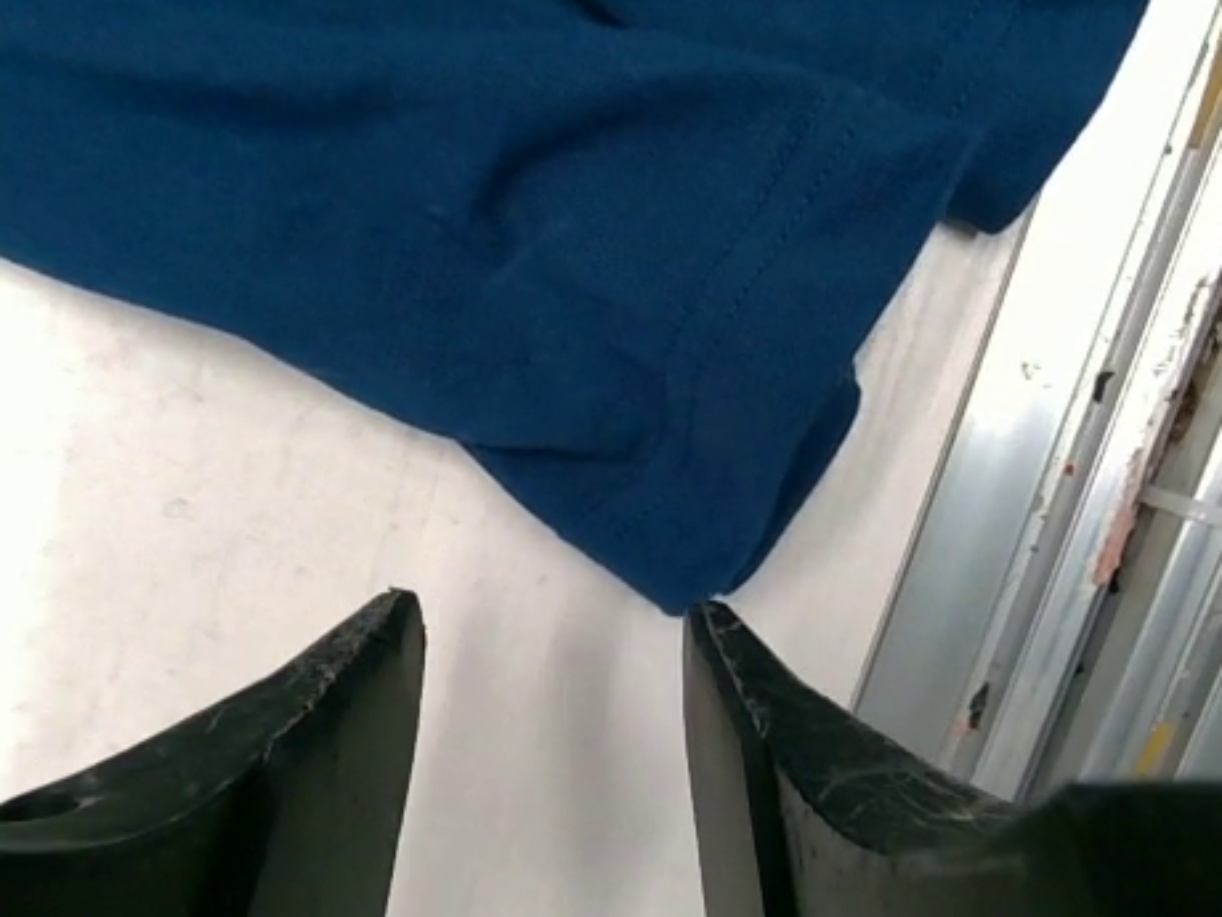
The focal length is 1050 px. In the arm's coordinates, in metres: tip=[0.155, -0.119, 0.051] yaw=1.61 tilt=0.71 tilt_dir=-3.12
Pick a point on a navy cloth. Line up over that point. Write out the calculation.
Navy cloth: at (567, 158)
Going straight down, the gripper lands at: (555, 553)
Gap right in the picture: about 0.003 m
Gap up in the picture: about 0.069 m
Picture right, in the arm's axes = (cos(yaw), sin(yaw)) = (cos(1.61), sin(1.61)) = (-0.039, 0.999)
Picture up, in the arm's axes = (-sin(yaw), cos(yaw)) = (-0.999, -0.039)
Move = gap right * picture right + gap up * picture up = 0.003 * (-0.039, 0.999) + 0.069 * (-0.999, -0.039) = (-0.069, 0.000) m
Goal = tip + move = (0.155, -0.119) + (-0.069, 0.000) = (0.086, -0.119) m
Distance to move = sqrt((-0.069)^2 + 0.000^2) = 0.069 m
Lined up before the move (within 0.02 m)? 0.069 >= 0.02, so no
